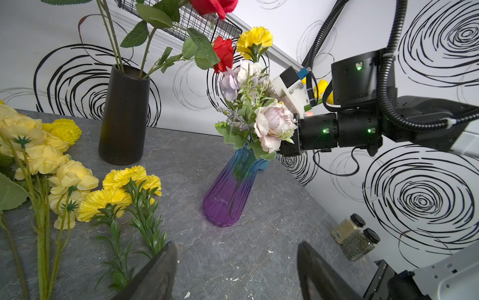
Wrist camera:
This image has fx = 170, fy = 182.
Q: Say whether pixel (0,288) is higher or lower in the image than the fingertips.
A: Pixel (0,288) is lower in the image.
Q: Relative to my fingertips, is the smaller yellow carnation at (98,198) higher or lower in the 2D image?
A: In the 2D image, the smaller yellow carnation at (98,198) appears higher than the fingertips.
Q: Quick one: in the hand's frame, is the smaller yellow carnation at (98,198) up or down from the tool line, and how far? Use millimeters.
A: The gripper should go 105 mm down.
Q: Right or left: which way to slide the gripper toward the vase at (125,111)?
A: It's left for the vase at (125,111).
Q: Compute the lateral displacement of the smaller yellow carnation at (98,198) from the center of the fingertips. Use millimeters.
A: Close to 235 mm left.
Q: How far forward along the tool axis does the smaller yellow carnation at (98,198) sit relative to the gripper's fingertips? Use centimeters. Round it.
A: 16 cm more.
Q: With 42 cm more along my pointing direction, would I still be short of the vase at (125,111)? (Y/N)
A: N
